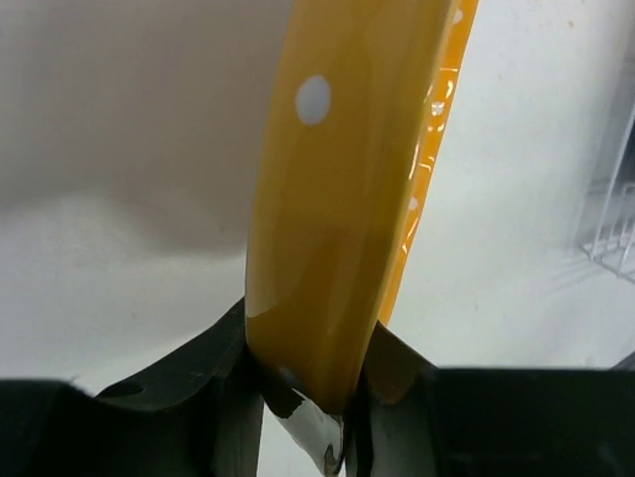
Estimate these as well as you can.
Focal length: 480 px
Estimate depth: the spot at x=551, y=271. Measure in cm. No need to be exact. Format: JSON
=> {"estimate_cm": 45}
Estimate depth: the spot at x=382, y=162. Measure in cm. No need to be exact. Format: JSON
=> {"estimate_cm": 7}
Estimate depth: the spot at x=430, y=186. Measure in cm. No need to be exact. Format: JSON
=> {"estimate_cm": 31}
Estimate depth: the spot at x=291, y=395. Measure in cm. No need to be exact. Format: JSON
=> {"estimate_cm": 10}
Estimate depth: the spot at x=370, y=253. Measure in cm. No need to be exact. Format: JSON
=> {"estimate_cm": 8}
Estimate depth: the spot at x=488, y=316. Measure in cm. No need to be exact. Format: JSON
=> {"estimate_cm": 40}
